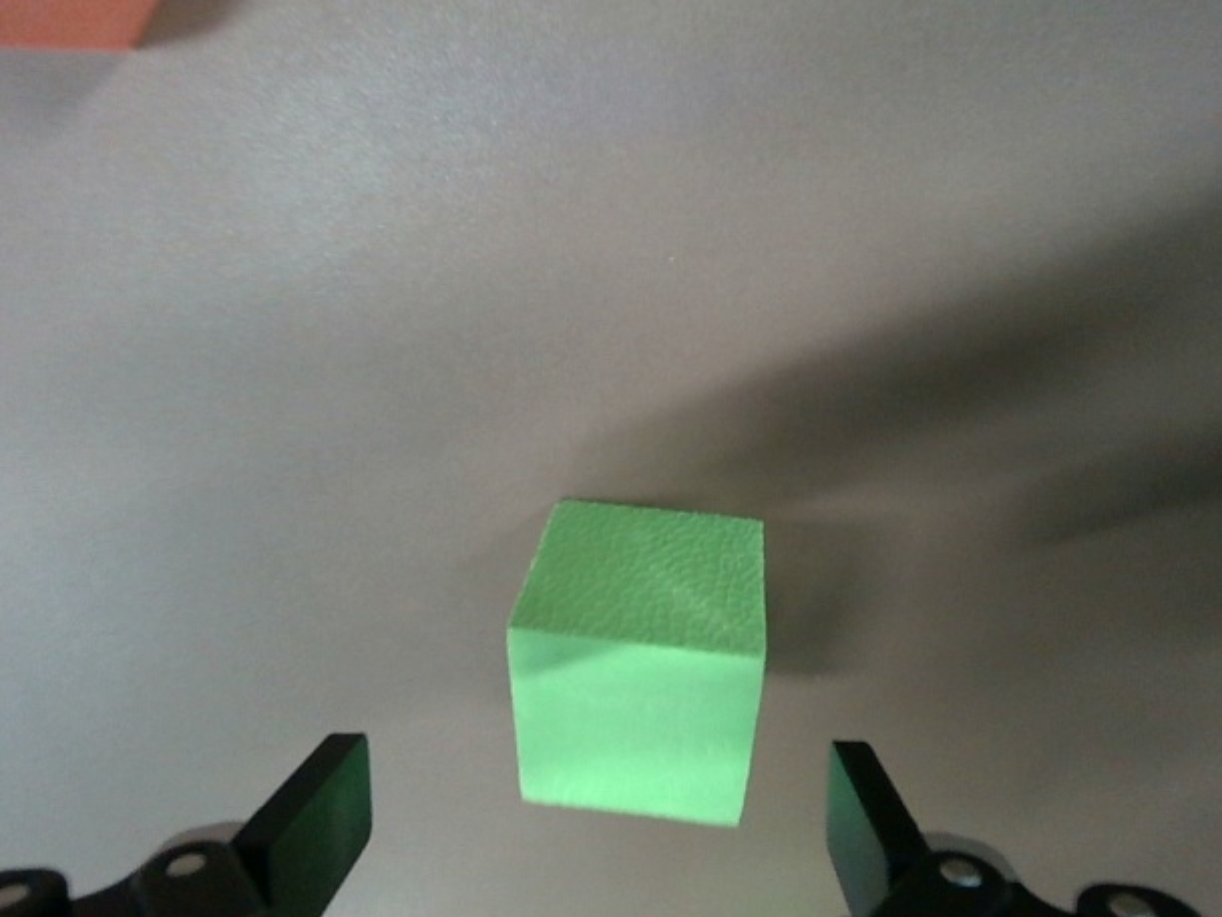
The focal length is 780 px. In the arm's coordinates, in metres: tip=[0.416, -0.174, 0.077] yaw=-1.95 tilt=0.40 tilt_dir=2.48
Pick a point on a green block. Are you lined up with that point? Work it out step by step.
Green block: at (640, 656)
Where the gripper would land: (619, 691)
Offset right in the picture ≈ 0.004 m
Offset up in the picture ≈ 0.010 m
Picture right, in the arm's axes = (cos(yaw), sin(yaw)) = (cos(-1.95), sin(-1.95)) = (-0.370, -0.929)
Picture up, in the arm's axes = (-sin(yaw), cos(yaw)) = (0.929, -0.370)
Move = offset right * picture right + offset up * picture up = 0.004 * (-0.370, -0.929) + 0.010 * (0.929, -0.370) = (0.008, -0.007) m
New position = tip + move = (0.416, -0.174) + (0.008, -0.007) = (0.424, -0.181) m
Distance to move = sqrt(0.008^2 + (-0.007)^2) = 0.011 m
Lined up (within 0.02 m)? 0.011 < 0.02, so yes
